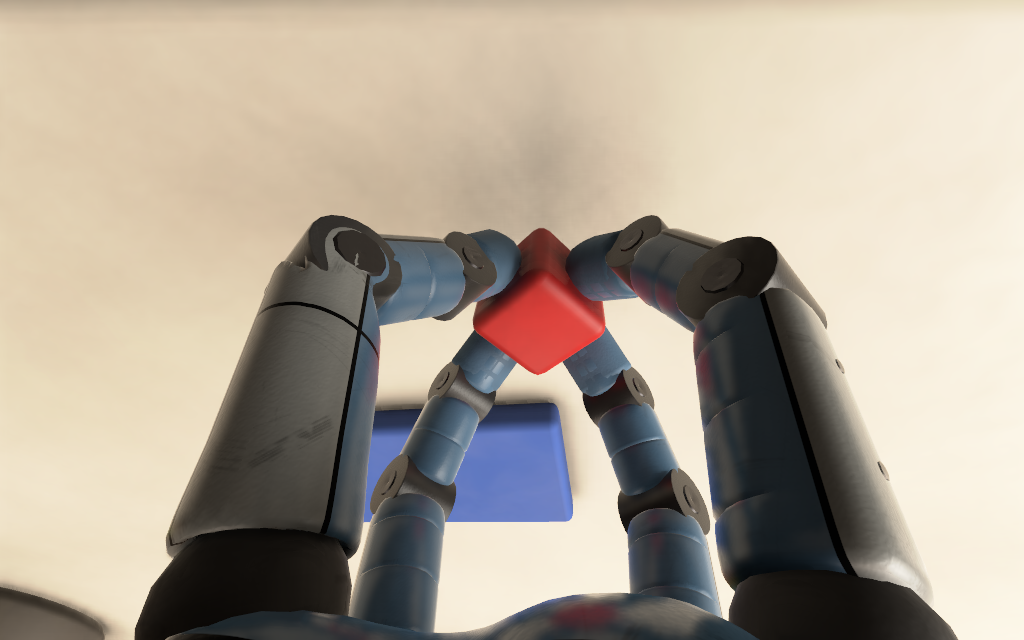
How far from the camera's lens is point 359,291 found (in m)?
0.069

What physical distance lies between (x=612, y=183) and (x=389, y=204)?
8.4 cm

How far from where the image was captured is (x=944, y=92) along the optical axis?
5.13 inches

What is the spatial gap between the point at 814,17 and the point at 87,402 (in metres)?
0.398

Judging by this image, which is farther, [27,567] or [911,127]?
[27,567]

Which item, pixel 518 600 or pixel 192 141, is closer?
pixel 192 141

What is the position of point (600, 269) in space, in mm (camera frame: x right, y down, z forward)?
(23, -13, 111)

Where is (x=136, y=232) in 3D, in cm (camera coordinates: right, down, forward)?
(-16.0, -3.7, 18.5)

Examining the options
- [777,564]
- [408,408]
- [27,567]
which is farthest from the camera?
[27,567]

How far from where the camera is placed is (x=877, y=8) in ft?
0.394

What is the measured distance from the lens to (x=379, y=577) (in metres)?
0.097

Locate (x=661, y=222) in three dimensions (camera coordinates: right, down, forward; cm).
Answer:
(3.4, -2.2, 9.9)

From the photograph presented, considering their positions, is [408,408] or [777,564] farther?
[408,408]

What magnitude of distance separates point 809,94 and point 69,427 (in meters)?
0.435

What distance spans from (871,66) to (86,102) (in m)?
0.257

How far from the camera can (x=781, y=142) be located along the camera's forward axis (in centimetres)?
14.3

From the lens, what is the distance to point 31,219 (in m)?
0.185

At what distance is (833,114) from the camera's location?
0.447 feet

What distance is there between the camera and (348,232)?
74 mm

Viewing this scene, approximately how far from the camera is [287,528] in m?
0.044

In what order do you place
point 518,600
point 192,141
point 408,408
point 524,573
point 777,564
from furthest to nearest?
point 518,600 > point 524,573 > point 408,408 > point 192,141 > point 777,564

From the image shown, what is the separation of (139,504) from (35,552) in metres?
0.216

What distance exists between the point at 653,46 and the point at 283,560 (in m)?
0.150
